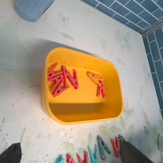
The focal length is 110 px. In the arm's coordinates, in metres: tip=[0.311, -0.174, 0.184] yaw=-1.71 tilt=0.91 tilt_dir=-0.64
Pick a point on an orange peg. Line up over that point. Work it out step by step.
Orange peg: at (94, 78)
Spot straight below the gripper: (28, 128)
Offset right in the image ≈ 0.192 m
Offset up in the image ≈ 0.139 m
Image right, in the arm's axes = (cos(yaw), sin(yaw)) = (cos(-1.71), sin(-1.71)) = (-0.139, -0.990)
Image up, in the arm's axes = (-sin(yaw), cos(yaw)) = (0.990, -0.139)
Move = offset right × image right + offset up × image up = 0.192 × (-0.139, -0.990) + 0.139 × (0.990, -0.139) = (0.111, -0.209) m
New position = tip + move = (0.311, -0.174) + (0.111, -0.209) = (0.422, -0.383) m
Distance to move = √(0.111² + (-0.209)²) = 0.237 m
Lined up already (within 0.02 m)? 0.237 ≥ 0.02, so no
